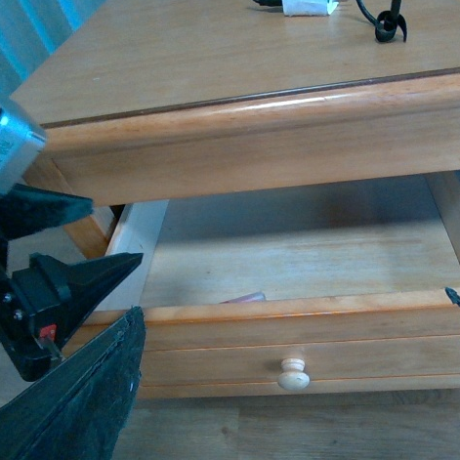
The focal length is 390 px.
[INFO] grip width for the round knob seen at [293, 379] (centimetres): 2.0
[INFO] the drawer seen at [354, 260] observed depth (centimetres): 41.9
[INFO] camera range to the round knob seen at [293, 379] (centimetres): 29.4
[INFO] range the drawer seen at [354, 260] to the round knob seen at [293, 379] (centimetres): 16.7
